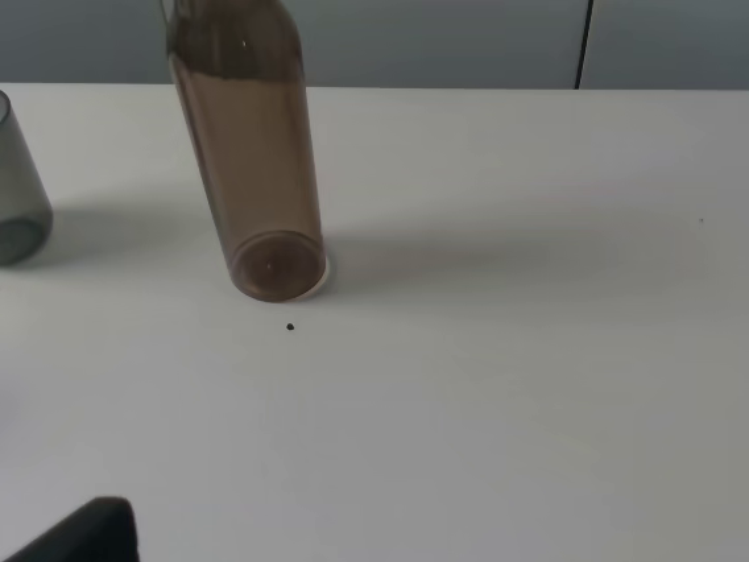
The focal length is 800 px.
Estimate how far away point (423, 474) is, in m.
0.42
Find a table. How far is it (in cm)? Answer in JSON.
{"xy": [554, 329], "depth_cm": 49.4}
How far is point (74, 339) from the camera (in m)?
0.47
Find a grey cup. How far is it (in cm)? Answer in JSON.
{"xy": [20, 189], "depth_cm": 49.2}
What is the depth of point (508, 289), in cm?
51.4
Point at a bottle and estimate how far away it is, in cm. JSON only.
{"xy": [252, 156], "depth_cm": 40.9}
